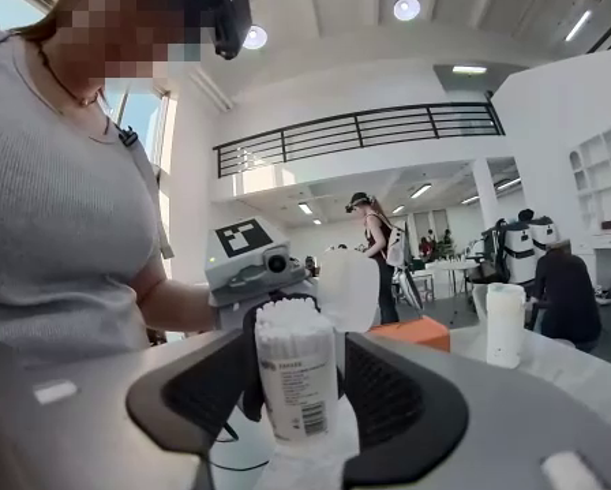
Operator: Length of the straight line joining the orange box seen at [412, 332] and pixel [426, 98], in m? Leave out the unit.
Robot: 4.91
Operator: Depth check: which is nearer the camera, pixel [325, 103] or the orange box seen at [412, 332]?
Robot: orange box seen at [412, 332]
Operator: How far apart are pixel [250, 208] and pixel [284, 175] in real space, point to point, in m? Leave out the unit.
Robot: 2.26
